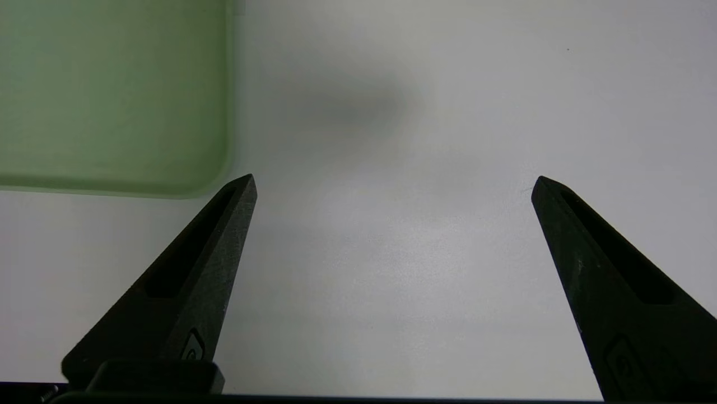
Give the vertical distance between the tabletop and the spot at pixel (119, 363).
Its height is 182 millimetres.
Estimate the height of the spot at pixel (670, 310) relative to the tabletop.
Its height is 174 millimetres.
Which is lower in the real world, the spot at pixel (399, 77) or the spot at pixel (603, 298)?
It's the spot at pixel (399, 77).
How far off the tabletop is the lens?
It's 234 millimetres up.
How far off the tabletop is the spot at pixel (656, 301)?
Its height is 170 millimetres.
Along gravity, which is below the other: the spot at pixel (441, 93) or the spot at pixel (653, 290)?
The spot at pixel (441, 93) is lower.
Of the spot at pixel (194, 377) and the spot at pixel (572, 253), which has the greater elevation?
It's the spot at pixel (194, 377).
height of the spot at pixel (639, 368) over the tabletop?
Its height is 177 millimetres.
